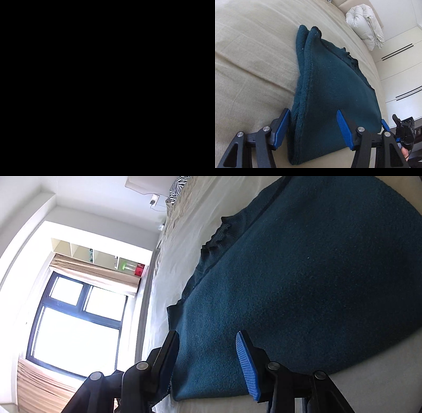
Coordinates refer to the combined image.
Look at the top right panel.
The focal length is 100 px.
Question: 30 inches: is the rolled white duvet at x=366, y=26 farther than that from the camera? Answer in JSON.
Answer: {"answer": true}

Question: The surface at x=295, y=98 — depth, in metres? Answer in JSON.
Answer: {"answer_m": 0.124}

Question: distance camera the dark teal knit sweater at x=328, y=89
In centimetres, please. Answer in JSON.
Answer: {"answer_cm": 17.1}

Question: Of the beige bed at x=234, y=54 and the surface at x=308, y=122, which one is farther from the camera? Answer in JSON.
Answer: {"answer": "surface at x=308, y=122"}

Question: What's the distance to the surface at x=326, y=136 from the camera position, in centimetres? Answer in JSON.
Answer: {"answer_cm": 14.2}

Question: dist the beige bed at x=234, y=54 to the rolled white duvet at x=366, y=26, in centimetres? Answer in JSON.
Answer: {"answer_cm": 140.9}

